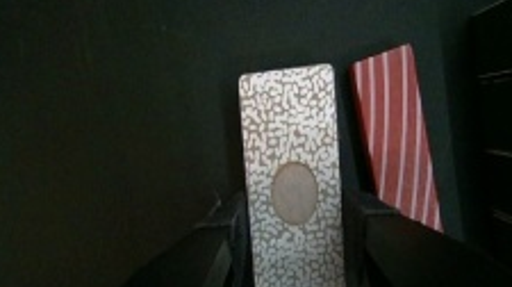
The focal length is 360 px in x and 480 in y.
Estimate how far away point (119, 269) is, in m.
0.154
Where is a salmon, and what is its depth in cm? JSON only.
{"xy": [410, 140], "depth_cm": 14.6}
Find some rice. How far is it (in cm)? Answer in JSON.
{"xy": [296, 185], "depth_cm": 13.6}
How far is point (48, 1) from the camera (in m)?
0.149
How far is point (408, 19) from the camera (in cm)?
15.7
